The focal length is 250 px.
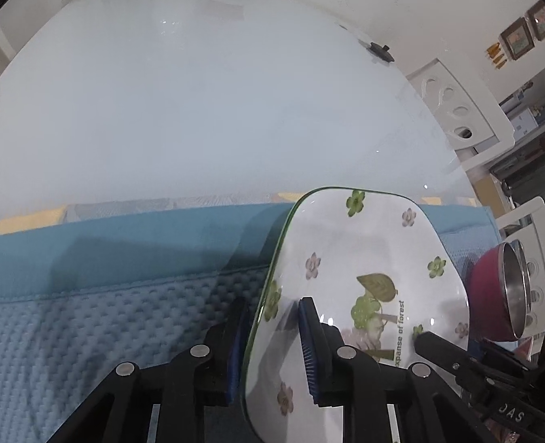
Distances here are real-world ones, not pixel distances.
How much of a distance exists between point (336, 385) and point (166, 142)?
0.156 m

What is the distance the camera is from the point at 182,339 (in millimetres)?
93

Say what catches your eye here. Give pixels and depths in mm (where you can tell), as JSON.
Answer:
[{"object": "pale glossy table", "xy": [193, 113], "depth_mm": 160}, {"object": "red steel-lined bowl", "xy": [493, 299]}, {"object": "blue quilted mat", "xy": [72, 335], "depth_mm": 72}, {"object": "flowered plate", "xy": [355, 295], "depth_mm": 144}]

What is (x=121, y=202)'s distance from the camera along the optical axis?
11.0cm

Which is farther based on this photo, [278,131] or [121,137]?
[278,131]

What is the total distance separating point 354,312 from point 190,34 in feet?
1.013

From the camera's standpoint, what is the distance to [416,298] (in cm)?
15.8

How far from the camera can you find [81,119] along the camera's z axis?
0.122m

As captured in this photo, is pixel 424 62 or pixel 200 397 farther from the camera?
pixel 424 62

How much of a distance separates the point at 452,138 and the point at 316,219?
1.952ft

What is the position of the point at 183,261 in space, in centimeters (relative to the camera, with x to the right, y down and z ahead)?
(-4.1, 1.8, 10.7)

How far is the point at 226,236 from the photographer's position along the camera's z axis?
0.121 m

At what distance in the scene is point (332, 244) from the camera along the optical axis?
14.0 centimetres

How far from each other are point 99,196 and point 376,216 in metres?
0.168

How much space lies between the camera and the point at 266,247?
0.128 meters

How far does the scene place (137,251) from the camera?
0.327ft

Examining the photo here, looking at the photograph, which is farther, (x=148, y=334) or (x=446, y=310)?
(x=446, y=310)

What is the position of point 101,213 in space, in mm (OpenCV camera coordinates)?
(-86, -6, 102)
